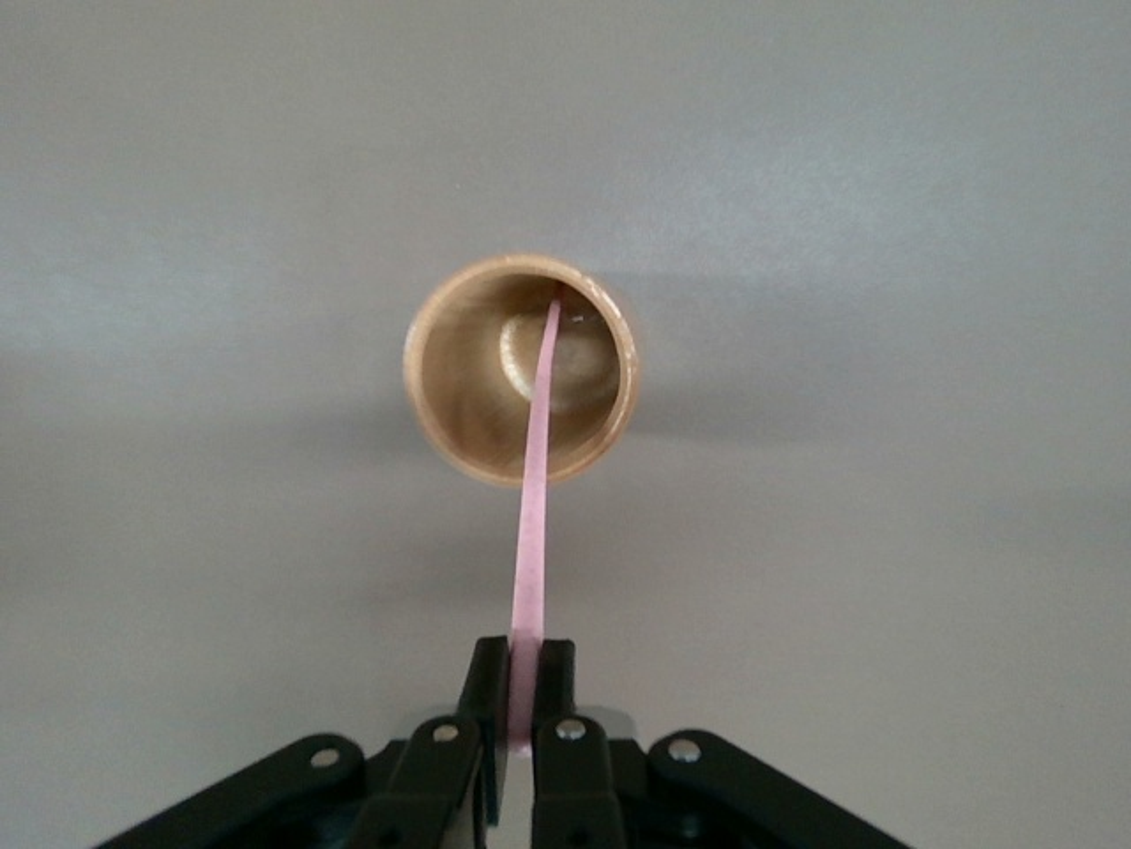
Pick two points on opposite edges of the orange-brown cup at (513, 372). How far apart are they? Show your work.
Physical size ≈ 8.4 cm
Endpoints: (414, 406), (630, 334)
Size in pixels = √((630 - 414)² + (406 - 334)²) = 228 px
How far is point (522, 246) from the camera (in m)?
0.351
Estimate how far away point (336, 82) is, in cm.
34.8
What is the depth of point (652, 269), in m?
0.345
